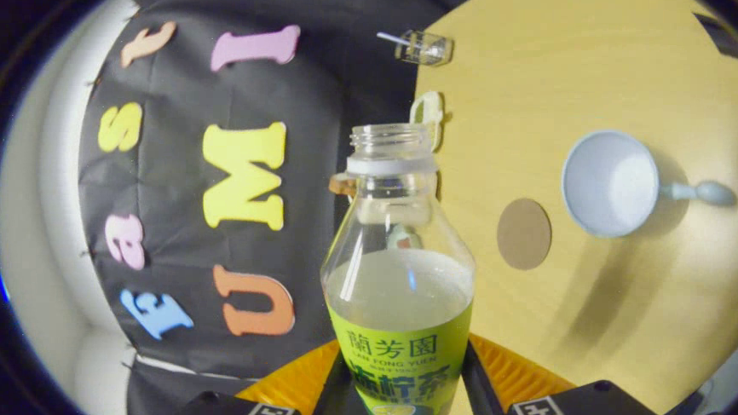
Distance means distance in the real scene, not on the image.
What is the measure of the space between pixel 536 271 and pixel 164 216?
1.029m

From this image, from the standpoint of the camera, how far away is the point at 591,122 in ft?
0.703

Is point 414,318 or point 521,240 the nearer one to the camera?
point 414,318

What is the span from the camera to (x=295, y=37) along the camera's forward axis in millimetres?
629

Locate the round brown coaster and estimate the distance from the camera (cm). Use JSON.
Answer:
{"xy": [524, 233], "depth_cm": 32.4}

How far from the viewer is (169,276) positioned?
79.4cm

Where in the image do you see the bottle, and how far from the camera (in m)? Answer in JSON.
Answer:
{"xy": [399, 280], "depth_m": 0.087}

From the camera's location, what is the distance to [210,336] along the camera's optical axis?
86.7cm

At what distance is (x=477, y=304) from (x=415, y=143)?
0.417m

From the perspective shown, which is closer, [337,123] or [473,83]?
[473,83]

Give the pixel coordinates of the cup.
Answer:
(609, 183)

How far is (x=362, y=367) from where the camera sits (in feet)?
0.317

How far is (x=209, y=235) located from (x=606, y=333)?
97.7cm

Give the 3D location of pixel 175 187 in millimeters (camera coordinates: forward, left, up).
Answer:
(727, 634, 86)

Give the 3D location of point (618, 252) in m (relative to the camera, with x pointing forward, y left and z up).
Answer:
(0.171, -0.230, -0.043)

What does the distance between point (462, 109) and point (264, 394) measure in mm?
584

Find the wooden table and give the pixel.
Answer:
(612, 42)

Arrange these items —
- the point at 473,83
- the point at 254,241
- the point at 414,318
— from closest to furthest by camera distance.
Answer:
the point at 414,318, the point at 473,83, the point at 254,241

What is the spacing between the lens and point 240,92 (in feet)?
2.201

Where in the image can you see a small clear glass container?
[427,48]

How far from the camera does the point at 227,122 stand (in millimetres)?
695

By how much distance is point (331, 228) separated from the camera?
0.813 metres
